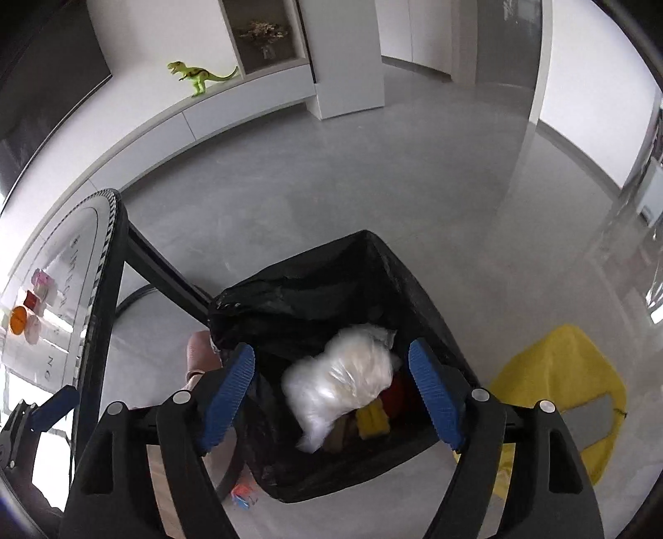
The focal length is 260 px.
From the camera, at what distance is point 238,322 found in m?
0.40

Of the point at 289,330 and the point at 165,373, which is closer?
the point at 289,330

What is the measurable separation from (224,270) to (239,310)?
376 mm

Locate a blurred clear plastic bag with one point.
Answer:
(340, 382)

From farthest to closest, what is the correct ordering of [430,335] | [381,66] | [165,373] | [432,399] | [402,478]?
[381,66] > [165,373] > [402,478] > [430,335] > [432,399]

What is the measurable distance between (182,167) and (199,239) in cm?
73.8

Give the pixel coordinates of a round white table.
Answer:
(62,270)

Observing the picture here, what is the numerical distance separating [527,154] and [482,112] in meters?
0.50

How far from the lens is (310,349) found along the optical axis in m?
0.49

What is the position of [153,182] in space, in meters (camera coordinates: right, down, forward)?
(-1.087, -0.595, 1.179)

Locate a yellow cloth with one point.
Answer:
(560, 382)

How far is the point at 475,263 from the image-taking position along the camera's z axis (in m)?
0.60

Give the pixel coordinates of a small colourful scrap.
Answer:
(243,494)

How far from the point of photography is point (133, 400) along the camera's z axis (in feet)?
1.73

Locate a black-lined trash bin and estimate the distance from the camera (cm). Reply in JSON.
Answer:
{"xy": [315, 299], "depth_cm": 44.3}

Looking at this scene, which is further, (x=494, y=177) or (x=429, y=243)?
(x=494, y=177)

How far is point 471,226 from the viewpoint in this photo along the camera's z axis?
2.183 feet

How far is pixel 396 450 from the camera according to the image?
244mm

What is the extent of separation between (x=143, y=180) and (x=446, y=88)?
2.25 metres

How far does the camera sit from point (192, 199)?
3.151 feet

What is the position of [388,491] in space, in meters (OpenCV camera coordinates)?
(0.112, 0.419, 0.367)

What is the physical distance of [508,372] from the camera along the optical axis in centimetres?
32.1
